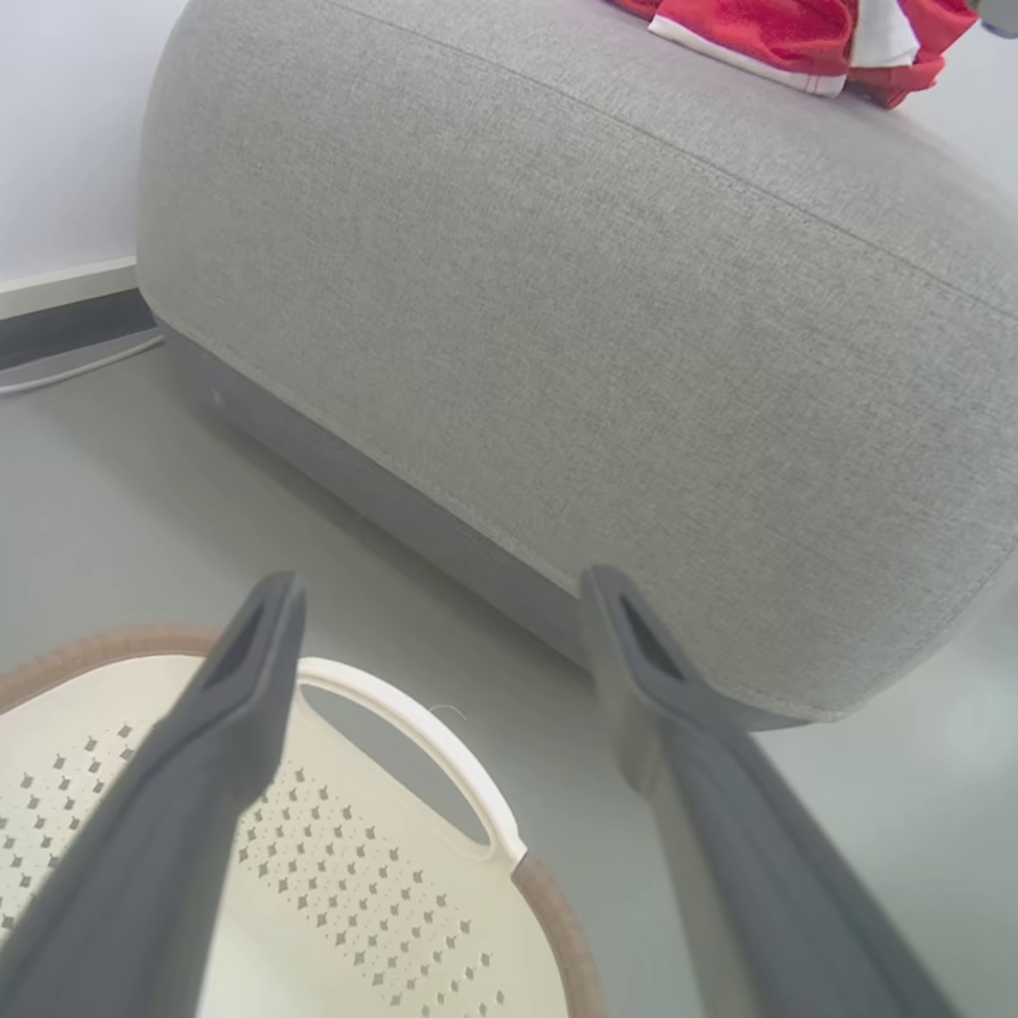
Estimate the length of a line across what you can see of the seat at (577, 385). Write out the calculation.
Actual size: about 31.5 cm
Endpoints: (492, 603), (707, 59)
Size in pixels = sqrt((707 - 492)^2 + (603 - 59)^2) = 585 px
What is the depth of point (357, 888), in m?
0.273
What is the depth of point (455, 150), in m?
0.328
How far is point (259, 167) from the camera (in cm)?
38.1
